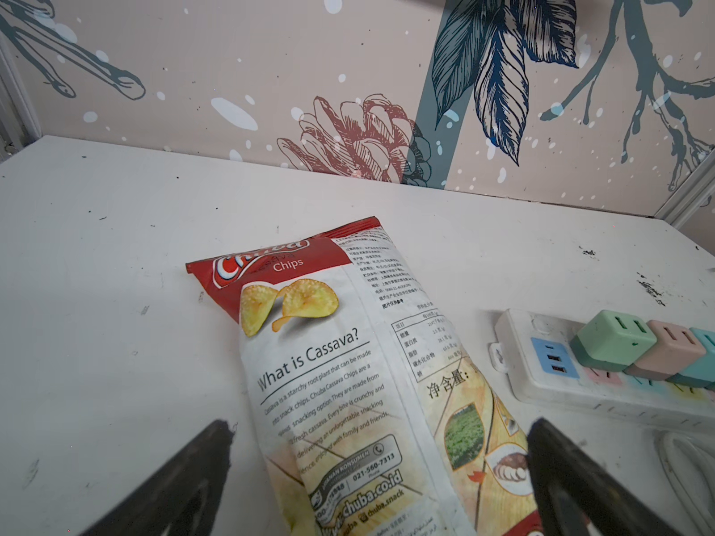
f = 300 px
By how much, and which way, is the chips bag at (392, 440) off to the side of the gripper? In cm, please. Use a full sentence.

The lateral shift required before the jaws line up with the chips bag is 1.1 centimeters right.

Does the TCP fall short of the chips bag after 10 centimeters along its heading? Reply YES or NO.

NO

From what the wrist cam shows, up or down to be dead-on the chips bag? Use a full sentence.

Seen from the hand camera, aiming at the chips bag calls for a shift down.

